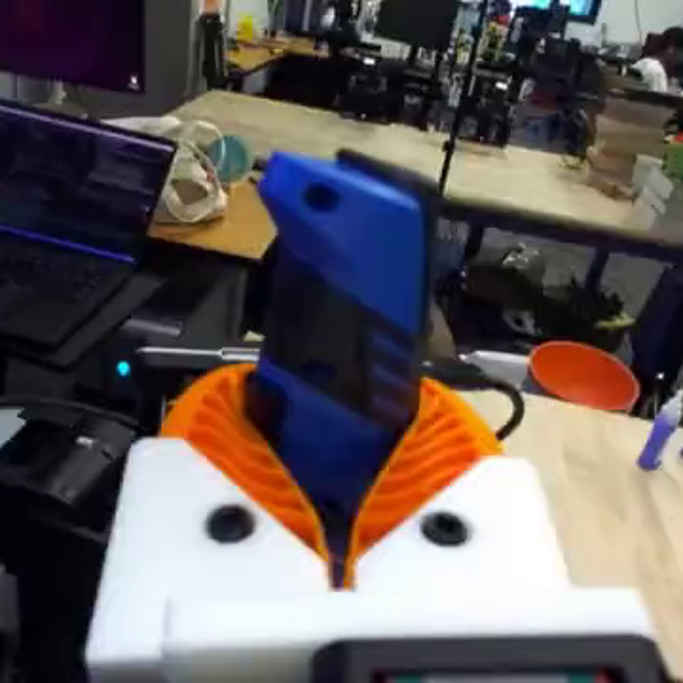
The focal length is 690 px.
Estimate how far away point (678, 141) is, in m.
1.927
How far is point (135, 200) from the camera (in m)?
0.936
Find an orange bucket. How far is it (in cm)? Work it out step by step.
Pixel: (581, 372)
Opposite edges: (530, 357), (638, 393)
Size in pixels = √((638 − 530)² + (393 − 357)²) = 114 px
Real size ≈ 14.9 cm
Depth = focal length × real size ÷ size in pixels = 690 × 14.9 ÷ 114 = 90.2 cm
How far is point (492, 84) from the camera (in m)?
2.782
